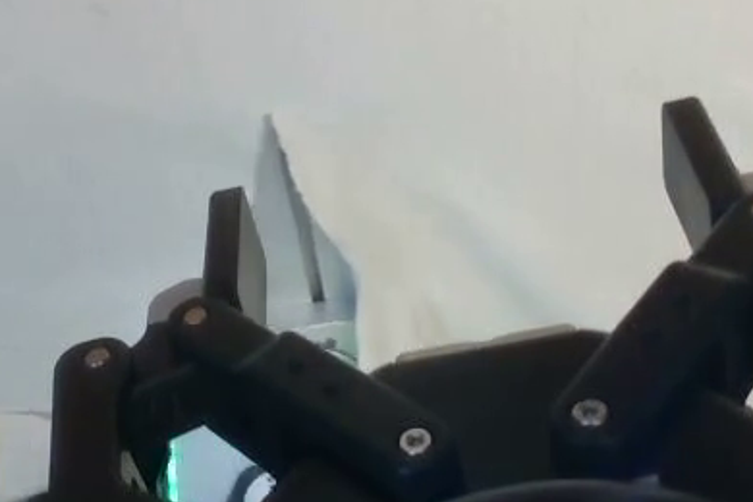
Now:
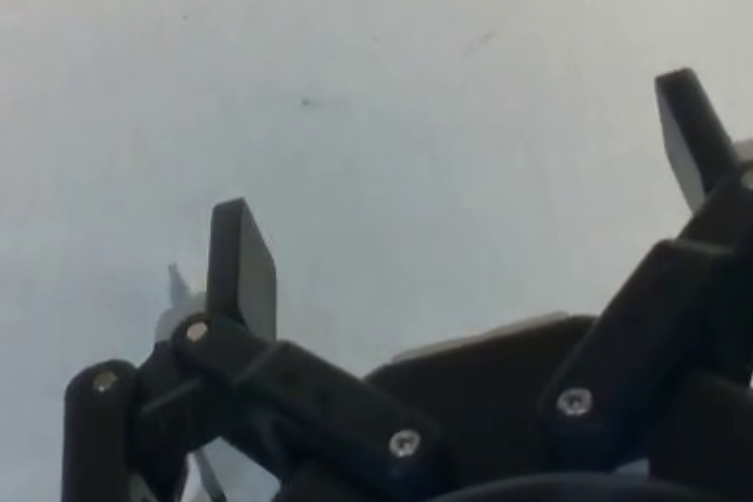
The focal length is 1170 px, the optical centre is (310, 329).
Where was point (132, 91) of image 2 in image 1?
out of view
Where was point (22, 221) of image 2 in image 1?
[144, 70]
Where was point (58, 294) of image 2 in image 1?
[162, 134]
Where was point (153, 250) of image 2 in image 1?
[251, 101]
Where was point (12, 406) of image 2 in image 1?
[100, 226]
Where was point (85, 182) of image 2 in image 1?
[206, 41]
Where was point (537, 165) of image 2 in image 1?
[577, 50]
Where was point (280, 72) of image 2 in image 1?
out of view
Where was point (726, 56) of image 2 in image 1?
out of view
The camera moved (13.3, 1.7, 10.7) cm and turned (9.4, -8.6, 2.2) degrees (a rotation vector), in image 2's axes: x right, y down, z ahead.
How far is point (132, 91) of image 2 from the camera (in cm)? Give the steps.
Match in image 1: out of view, so can't triangulate
Depth by eye ≈ 48.3 cm
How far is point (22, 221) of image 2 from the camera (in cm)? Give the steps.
Match in image 1: (144, 70)
Lens distortion: small
Corrected for the turn = (144, 70) rotated by (-9.4, 8.6, -2.2) degrees = (317, 271)
Disparity in x = 317 - 22 = 295 px
Pixels from centre = 317 - 310 = 7 px
Depth = (focal length * move right - pixels from centre * move ahead) / disparity = (1170 * 13.3 - 7 * 10.7) / 295 = (15561 - 74.9) / 295 = 15486.1 / 295 = 52.5 cm
